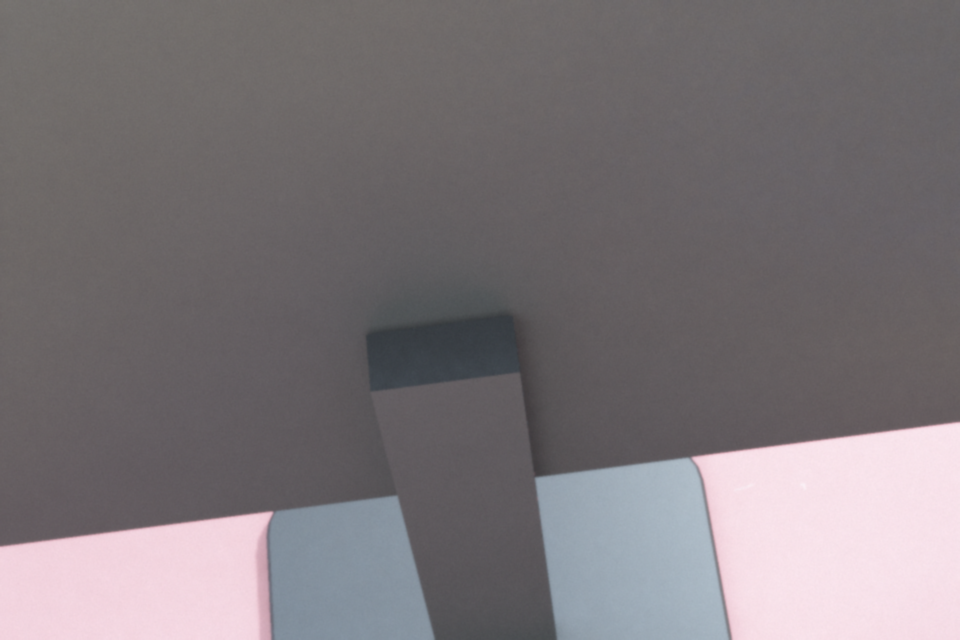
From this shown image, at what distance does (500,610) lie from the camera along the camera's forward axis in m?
0.922

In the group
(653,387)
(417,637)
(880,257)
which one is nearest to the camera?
(880,257)

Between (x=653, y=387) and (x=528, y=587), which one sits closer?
(x=653, y=387)

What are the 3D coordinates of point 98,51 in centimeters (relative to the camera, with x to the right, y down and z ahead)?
(-11.5, -8.1, 62.6)

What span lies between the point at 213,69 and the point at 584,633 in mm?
438

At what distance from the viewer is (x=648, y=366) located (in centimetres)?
81.1

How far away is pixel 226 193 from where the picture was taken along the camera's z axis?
2.268 ft

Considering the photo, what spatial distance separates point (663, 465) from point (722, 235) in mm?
311

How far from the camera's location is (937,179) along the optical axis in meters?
0.725

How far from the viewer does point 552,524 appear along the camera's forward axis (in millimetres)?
1022

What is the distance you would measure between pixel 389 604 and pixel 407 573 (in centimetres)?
1.8

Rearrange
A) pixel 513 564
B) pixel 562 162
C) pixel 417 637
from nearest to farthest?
1. pixel 562 162
2. pixel 513 564
3. pixel 417 637

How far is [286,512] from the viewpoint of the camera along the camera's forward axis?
1038 millimetres

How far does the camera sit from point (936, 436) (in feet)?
3.414

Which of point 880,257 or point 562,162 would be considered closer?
point 562,162

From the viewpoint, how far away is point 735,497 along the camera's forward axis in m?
1.032

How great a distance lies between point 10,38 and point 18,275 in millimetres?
124

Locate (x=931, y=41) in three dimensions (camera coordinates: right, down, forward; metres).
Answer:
(0.144, -0.089, 0.661)

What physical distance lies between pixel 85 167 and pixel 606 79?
17.1 cm

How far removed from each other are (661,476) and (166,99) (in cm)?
45.1

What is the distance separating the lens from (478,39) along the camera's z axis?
0.639 m

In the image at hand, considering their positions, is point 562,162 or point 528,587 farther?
point 528,587

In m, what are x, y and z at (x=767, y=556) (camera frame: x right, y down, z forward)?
(0.141, 0.116, 1.013)
